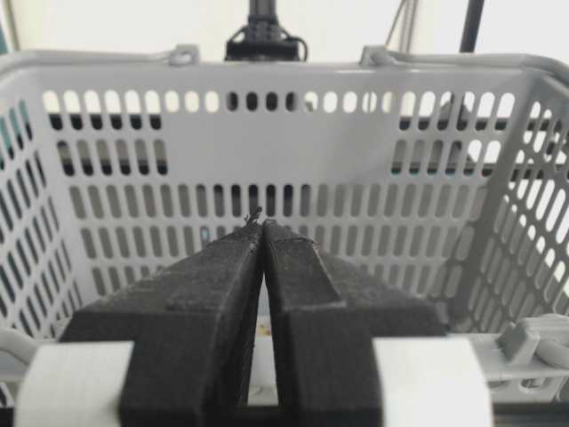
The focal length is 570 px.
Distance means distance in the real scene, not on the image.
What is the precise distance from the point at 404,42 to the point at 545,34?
29.6cm

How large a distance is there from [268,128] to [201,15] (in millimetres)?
689

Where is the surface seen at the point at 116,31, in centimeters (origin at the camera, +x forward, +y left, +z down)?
(101.8, 28.3, -32.2)

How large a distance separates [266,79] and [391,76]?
0.262ft

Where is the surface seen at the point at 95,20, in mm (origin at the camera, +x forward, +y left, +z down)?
(1009, 319, -340)

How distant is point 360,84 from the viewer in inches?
14.33

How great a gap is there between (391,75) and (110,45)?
31.50 inches

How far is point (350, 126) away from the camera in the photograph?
0.385 metres

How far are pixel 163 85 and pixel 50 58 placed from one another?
7.1 centimetres

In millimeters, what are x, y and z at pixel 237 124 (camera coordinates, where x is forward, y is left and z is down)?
(383, 25, -58)

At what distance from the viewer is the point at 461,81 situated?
366mm

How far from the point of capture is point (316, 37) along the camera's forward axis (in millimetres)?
1027

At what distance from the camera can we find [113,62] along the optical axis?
0.353 metres

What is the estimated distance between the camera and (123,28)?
1.016m

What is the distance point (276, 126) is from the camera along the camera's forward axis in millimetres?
384

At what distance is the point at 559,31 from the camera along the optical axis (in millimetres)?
1096

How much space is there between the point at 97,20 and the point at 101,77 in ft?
2.397

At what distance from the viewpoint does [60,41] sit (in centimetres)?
103.4
